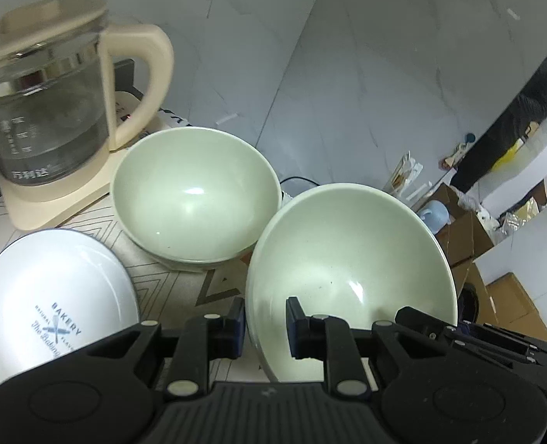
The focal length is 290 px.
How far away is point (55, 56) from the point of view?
0.462ft

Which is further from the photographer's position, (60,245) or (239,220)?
(239,220)

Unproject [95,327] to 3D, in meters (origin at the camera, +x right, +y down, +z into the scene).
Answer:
(-0.159, 0.093, 0.210)

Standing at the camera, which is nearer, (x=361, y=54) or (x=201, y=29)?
(x=201, y=29)

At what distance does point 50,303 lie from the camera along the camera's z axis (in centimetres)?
20.2

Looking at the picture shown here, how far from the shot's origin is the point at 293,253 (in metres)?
0.19

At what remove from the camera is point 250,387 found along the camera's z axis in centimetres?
5.9

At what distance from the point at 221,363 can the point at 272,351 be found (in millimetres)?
115

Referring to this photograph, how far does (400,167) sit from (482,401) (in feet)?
2.04

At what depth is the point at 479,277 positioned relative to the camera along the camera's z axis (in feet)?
2.52

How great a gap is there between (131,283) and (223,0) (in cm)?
52.9

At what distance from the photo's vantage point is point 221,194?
30.8 cm

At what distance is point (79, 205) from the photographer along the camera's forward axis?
253 millimetres

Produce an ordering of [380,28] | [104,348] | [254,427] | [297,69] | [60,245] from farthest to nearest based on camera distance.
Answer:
[297,69] > [380,28] > [60,245] > [104,348] > [254,427]

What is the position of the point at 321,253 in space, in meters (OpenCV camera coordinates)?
(0.034, 0.022, 0.202)

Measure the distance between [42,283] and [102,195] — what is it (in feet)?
0.38

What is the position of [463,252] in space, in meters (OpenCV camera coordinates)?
(0.665, 0.100, 0.851)

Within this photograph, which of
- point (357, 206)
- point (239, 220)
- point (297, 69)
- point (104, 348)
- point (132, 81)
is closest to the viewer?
point (104, 348)

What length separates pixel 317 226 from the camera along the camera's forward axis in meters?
0.19

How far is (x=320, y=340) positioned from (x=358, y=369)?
0.04m

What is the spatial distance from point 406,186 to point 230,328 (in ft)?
1.94

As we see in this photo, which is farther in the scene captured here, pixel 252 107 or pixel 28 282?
pixel 252 107

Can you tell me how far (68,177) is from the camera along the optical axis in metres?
0.23
